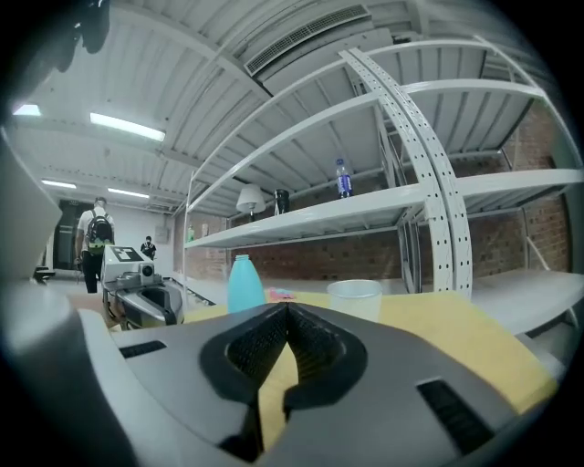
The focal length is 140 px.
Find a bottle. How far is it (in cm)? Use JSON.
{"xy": [246, 294], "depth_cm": 23.8}
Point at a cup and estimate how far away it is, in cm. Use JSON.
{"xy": [361, 299], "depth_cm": 14.2}
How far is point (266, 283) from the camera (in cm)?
117.6
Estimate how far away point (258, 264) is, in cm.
150.7
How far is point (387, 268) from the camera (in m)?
0.799
